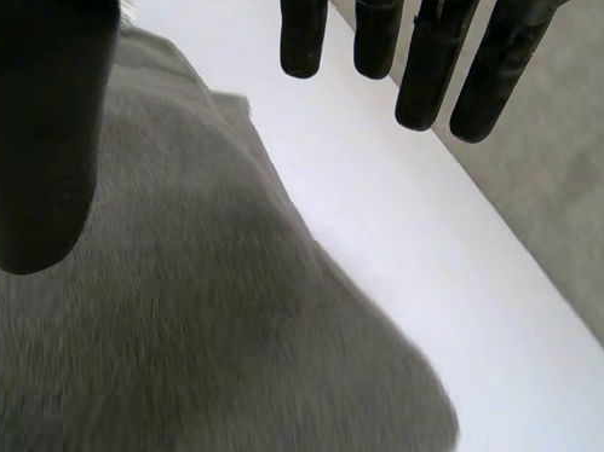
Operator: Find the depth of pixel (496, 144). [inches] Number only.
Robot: 24.8
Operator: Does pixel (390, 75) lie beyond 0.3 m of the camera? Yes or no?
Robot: yes
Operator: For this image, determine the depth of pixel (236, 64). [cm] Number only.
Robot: 44.9
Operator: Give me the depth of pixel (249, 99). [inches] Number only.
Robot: 16.6
